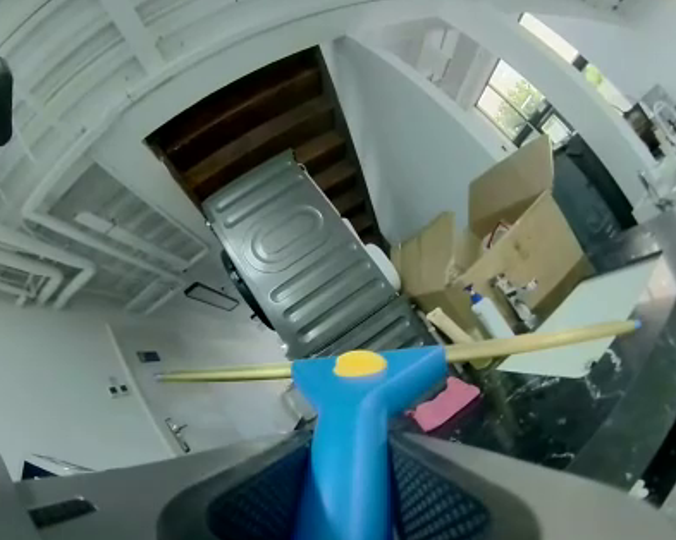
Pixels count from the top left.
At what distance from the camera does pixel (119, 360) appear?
5.6 feet

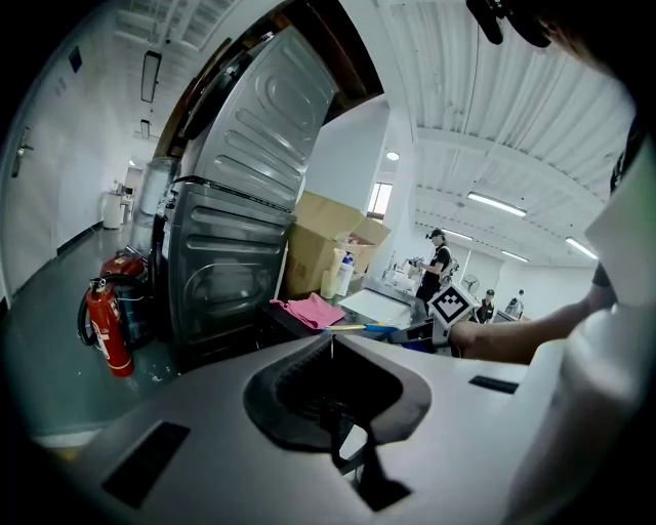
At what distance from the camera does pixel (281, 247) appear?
2.5 feet

